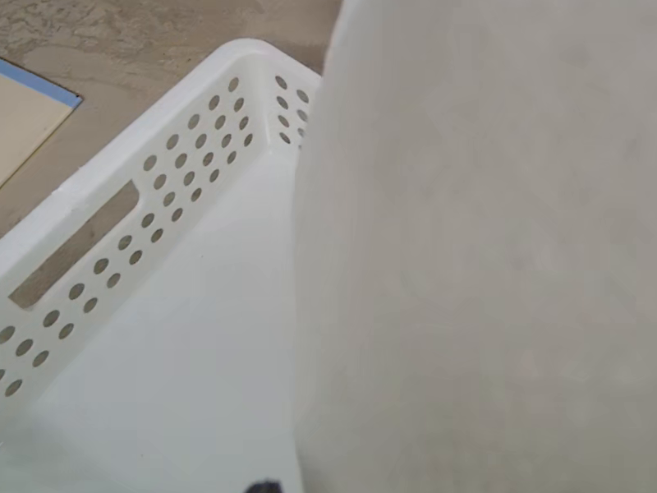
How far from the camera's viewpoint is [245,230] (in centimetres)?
33.2

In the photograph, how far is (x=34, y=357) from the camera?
0.930ft

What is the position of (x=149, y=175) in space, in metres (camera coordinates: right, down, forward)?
(-0.082, -0.033, 0.283)

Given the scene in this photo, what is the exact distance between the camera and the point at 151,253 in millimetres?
313

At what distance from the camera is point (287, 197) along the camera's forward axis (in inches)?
13.25

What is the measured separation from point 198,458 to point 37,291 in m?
0.102

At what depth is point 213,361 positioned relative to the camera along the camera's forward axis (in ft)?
1.000

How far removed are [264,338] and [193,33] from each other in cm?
21.8

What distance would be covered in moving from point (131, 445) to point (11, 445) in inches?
2.01

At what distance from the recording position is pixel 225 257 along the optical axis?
12.84 inches

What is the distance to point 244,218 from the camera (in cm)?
33.5

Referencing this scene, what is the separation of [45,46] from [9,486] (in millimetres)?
257

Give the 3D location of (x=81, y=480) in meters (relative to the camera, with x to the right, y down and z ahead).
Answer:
(-0.108, 0.098, 0.286)

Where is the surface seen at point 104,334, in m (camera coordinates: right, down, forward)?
(-0.109, 0.040, 0.310)

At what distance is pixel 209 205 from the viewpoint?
33.1 cm

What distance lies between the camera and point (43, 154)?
0.363 meters

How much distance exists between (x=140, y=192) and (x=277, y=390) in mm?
114
